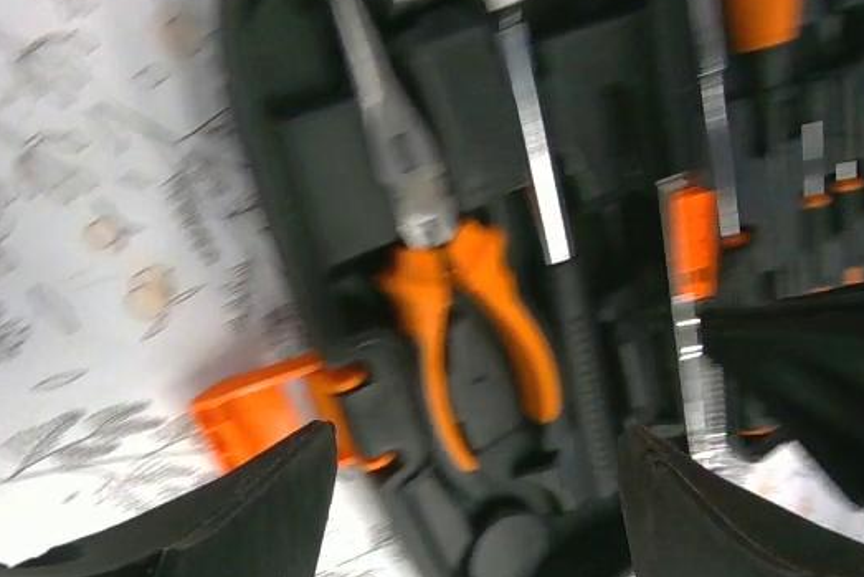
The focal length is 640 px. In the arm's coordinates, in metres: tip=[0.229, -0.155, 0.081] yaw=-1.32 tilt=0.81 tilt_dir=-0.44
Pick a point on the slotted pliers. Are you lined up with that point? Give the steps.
Slotted pliers: pixel (427, 288)
Going straight down, the gripper lands at: (384, 379)
Gap right in the image ≈ 0.018 m
Gap up in the image ≈ 0.024 m
Image right, in the arm's axes = (cos(yaw), sin(yaw)) = (cos(-1.32), sin(-1.32)) = (0.248, -0.969)
Image up, in the arm's axes = (-sin(yaw), cos(yaw)) = (0.969, 0.248)
Move = gap right × image right + gap up × image up = 0.018 × (0.248, -0.969) + 0.024 × (0.969, 0.248) = (0.028, -0.011) m
Target = tip + move = (0.229, -0.155) + (0.028, -0.011) = (0.257, -0.166) m
Length of the move = √(0.028² + (-0.011)²) = 0.030 m
Lined up (within 0.02 m)? 0.030 ≥ 0.02, so no
